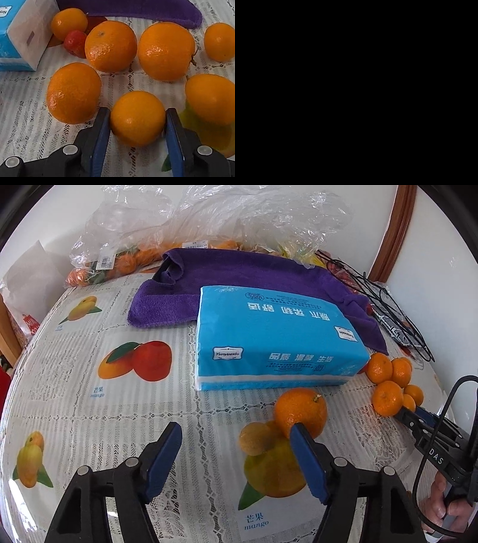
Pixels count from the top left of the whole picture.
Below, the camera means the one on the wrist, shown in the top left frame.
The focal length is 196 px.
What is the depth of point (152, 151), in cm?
11.4
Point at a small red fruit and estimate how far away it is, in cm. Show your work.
Pixel: (75, 43)
Endpoints: (74, 55), (75, 30)
Size in pixels = √((75 − 74)² + (55 − 30)²) = 25 px
True size ≈ 2.2 cm
Depth = focal length × true size ÷ size in pixels = 196 × 2.2 ÷ 25 = 17.2 cm
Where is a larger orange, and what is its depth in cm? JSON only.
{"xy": [74, 92], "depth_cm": 11.2}
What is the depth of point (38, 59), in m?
0.169
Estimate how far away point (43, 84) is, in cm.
15.6
